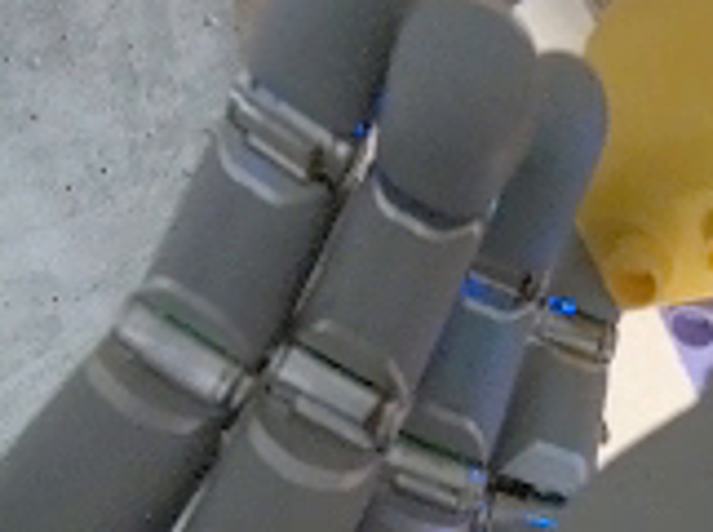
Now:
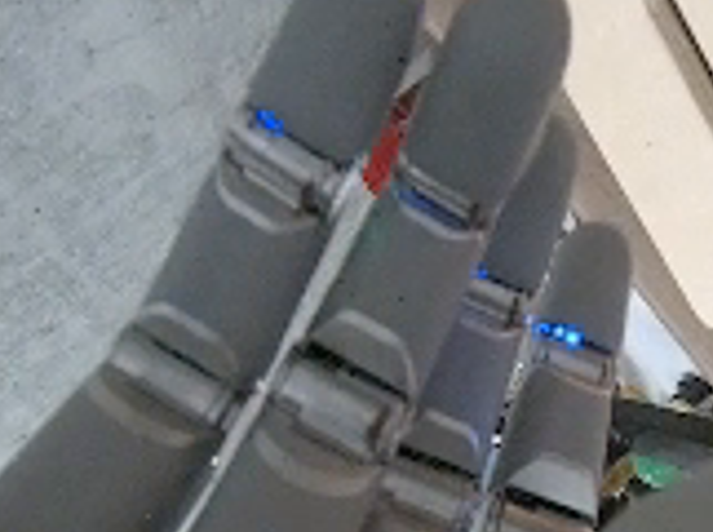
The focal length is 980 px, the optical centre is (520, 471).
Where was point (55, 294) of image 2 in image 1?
out of view
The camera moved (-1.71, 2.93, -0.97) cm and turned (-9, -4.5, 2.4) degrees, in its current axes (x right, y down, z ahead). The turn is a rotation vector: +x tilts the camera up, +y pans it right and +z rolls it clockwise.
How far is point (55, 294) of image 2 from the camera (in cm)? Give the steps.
Match in image 1: out of view, so can't triangulate
Depth by eye ~ 87.9 cm
